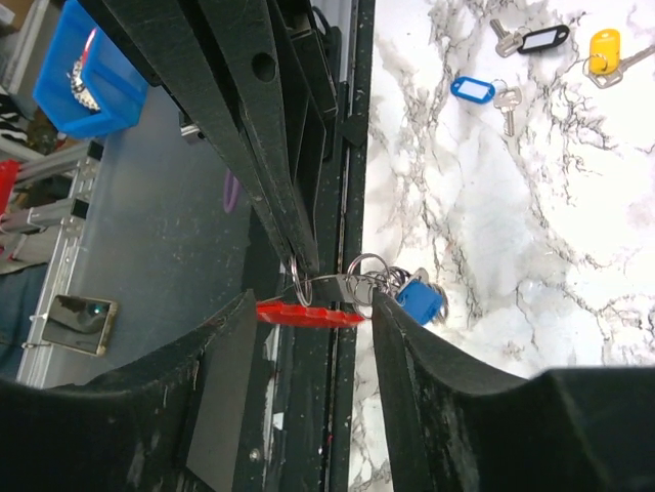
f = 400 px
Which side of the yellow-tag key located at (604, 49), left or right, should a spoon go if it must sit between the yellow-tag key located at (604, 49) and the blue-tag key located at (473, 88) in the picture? left
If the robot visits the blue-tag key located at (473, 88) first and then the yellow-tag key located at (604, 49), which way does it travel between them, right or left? right
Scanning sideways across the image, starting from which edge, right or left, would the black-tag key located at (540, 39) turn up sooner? right
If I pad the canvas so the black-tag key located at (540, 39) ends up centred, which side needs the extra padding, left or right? right
